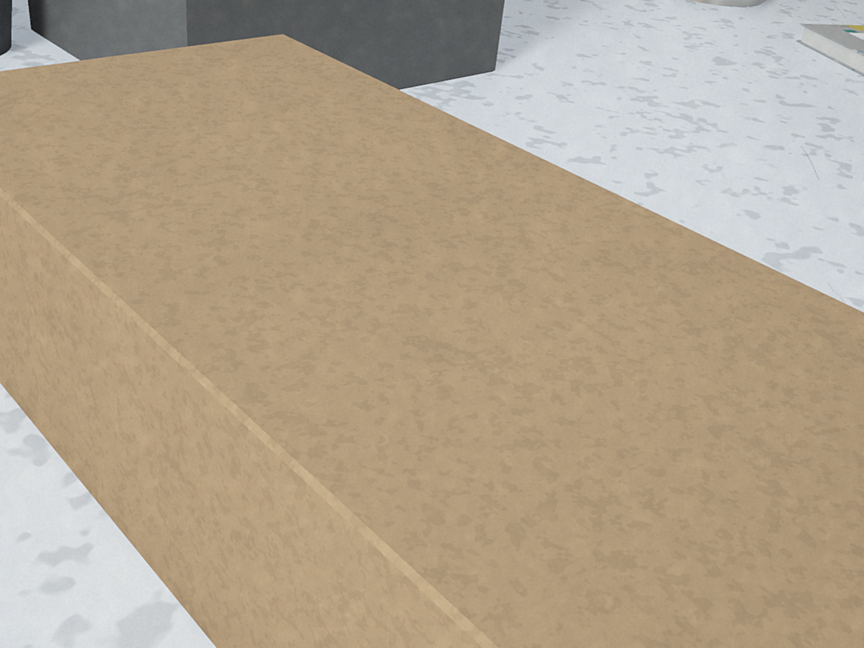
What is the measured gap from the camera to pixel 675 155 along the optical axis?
0.376 meters

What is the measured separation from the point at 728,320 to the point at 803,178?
233 mm

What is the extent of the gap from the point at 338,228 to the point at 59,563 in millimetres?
78

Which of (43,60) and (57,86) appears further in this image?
(43,60)

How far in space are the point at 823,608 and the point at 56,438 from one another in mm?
146

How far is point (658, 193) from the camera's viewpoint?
343mm

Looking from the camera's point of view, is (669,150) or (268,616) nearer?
(268,616)

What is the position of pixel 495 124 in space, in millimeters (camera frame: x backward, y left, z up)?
(-385, -25, 79)

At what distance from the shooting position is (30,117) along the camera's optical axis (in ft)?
0.677

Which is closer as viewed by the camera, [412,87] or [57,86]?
[57,86]

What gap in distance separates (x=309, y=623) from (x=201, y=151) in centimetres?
10.7

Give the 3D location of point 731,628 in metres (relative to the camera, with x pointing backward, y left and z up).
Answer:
(-0.105, -0.032, -0.033)

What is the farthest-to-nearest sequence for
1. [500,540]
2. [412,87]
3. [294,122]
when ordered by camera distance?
1. [412,87]
2. [294,122]
3. [500,540]

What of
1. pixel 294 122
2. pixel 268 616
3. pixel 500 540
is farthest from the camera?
pixel 294 122

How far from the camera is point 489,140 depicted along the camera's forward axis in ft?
0.727

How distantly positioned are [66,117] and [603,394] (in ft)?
0.440

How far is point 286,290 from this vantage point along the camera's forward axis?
0.156m

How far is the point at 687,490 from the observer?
4.90 inches

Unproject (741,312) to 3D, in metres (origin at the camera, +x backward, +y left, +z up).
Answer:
(-0.166, -0.053, 0.002)

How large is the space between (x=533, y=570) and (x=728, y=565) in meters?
0.023

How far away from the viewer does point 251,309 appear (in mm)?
150

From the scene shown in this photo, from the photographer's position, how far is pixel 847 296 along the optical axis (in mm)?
291

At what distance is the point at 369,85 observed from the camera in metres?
0.246
